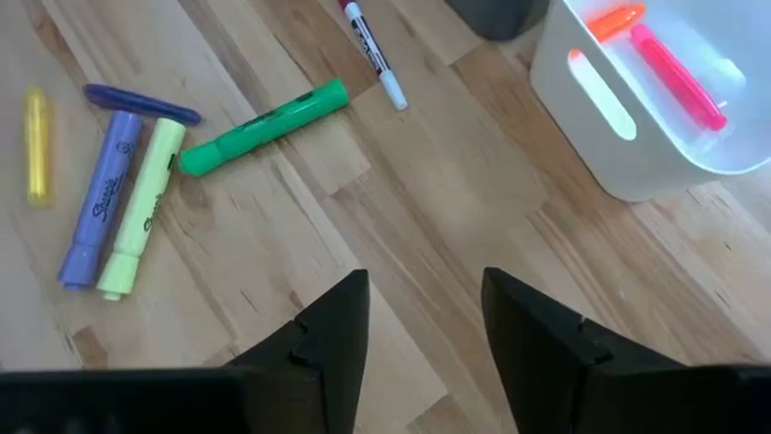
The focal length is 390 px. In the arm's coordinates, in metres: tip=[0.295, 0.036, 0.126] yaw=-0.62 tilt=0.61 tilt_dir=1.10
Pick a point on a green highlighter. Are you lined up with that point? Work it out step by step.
Green highlighter: pixel (205, 157)
Going straight down, the gripper lands at: (431, 300)
Error right in the image ≈ -0.148 m
Error up in the image ≈ 0.092 m
Image right, in the arm's axes = (cos(yaw), sin(yaw)) = (cos(-0.62), sin(-0.62)) = (0.814, -0.581)
Image up, in the arm's axes = (-sin(yaw), cos(yaw)) = (0.581, 0.814)
Move = error right × image right + error up × image up = -0.148 × (0.814, -0.581) + 0.092 × (0.581, 0.814) = (-0.067, 0.161) m
Goal = tip + move = (0.295, 0.036) + (-0.067, 0.161) = (0.228, 0.197) m
Length of the move = √((-0.067)² + 0.161²) = 0.174 m
Lined up (within 0.02 m)? 0.174 ≥ 0.02, so no
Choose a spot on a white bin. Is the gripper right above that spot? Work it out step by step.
White bin: pixel (652, 154)
Going straight down, the gripper lands at: (431, 300)
Error right in the image ≈ 0.114 m
Error up in the image ≈ 0.071 m
Image right, in the arm's axes = (cos(yaw), sin(yaw)) = (cos(-0.62), sin(-0.62)) = (0.814, -0.581)
Image up, in the arm's axes = (-sin(yaw), cos(yaw)) = (0.581, 0.814)
Move = error right × image right + error up × image up = 0.114 × (0.814, -0.581) + 0.071 × (0.581, 0.814) = (0.134, -0.008) m
Goal = tip + move = (0.295, 0.036) + (0.134, -0.008) = (0.429, 0.028) m
Length of the move = √(0.134² + (-0.008)²) = 0.134 m
Lined up (within 0.02 m)? 0.134 ≥ 0.02, so no
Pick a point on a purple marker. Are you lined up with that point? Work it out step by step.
Purple marker: pixel (118, 145)
Going straight down, the gripper lands at: (431, 300)
Error right in the image ≈ -0.208 m
Error up in the image ≈ 0.101 m
Image right, in the arm's axes = (cos(yaw), sin(yaw)) = (cos(-0.62), sin(-0.62)) = (0.814, -0.581)
Image up, in the arm's axes = (-sin(yaw), cos(yaw)) = (0.581, 0.814)
Move = error right × image right + error up × image up = -0.208 × (0.814, -0.581) + 0.101 × (0.581, 0.814) = (-0.111, 0.203) m
Goal = tip + move = (0.295, 0.036) + (-0.111, 0.203) = (0.184, 0.239) m
Length of the move = √((-0.111)² + 0.203²) = 0.231 m
Lined up (within 0.02 m)? 0.231 ≥ 0.02, so no
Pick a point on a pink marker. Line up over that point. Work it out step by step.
Pink marker: pixel (681, 83)
Going straight down, the gripper lands at: (431, 300)
Error right in the image ≈ 0.170 m
Error up in the image ≈ 0.142 m
Image right, in the arm's axes = (cos(yaw), sin(yaw)) = (cos(-0.62), sin(-0.62)) = (0.814, -0.581)
Image up, in the arm's axes = (-sin(yaw), cos(yaw)) = (0.581, 0.814)
Move = error right × image right + error up × image up = 0.170 × (0.814, -0.581) + 0.142 × (0.581, 0.814) = (0.221, 0.017) m
Goal = tip + move = (0.295, 0.036) + (0.221, 0.017) = (0.516, 0.053) m
Length of the move = √(0.221² + 0.017²) = 0.222 m
Lined up to begin with (within 0.02 m)? 0.222 ≥ 0.02, so no
